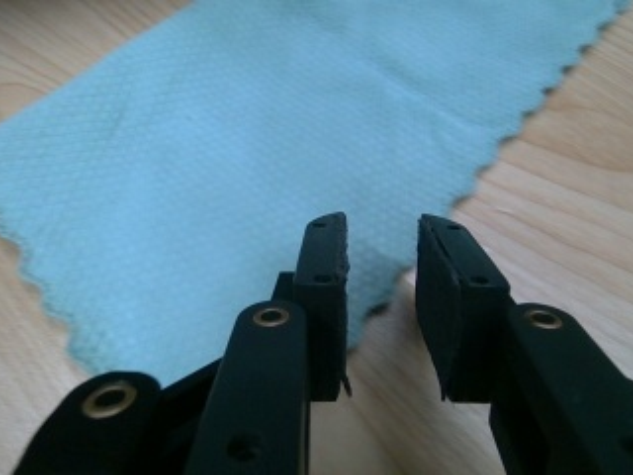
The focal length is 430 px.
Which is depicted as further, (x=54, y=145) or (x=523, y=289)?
(x=54, y=145)

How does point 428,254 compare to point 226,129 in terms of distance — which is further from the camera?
point 226,129

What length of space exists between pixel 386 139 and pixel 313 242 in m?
0.066

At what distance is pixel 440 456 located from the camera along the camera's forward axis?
95 millimetres

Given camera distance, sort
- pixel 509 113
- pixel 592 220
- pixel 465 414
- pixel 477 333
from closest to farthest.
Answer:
pixel 477 333, pixel 465 414, pixel 592 220, pixel 509 113

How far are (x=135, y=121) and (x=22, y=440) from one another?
0.317 feet

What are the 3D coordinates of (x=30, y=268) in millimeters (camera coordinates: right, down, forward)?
(-79, 9, 126)

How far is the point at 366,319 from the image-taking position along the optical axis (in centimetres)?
11.1

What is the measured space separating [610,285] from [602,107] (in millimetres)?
66

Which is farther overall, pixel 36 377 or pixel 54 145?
pixel 54 145

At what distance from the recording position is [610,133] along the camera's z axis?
13.3 cm

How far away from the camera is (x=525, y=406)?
2.44 inches

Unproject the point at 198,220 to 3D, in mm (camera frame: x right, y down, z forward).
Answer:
(-34, -5, 128)

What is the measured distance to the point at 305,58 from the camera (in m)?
0.157

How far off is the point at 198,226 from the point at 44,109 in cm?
7.6

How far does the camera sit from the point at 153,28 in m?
0.170

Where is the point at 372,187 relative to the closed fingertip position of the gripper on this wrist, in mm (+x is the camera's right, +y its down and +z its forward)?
(0, -22, 18)

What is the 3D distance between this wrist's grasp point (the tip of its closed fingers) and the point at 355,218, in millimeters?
19

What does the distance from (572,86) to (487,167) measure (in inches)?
1.95

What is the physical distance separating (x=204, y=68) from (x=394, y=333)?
115 millimetres

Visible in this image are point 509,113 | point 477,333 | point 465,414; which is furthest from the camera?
point 509,113

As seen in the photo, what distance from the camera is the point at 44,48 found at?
0.554ft

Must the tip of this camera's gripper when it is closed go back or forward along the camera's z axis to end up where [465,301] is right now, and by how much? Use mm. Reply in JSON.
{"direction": "back", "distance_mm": 42}

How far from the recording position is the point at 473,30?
15.9cm

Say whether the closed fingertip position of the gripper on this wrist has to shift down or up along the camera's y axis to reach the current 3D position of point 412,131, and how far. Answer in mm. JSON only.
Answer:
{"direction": "up", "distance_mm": 41}

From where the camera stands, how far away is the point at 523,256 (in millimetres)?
116

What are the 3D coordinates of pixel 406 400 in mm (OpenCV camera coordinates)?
(22, 39, 101)
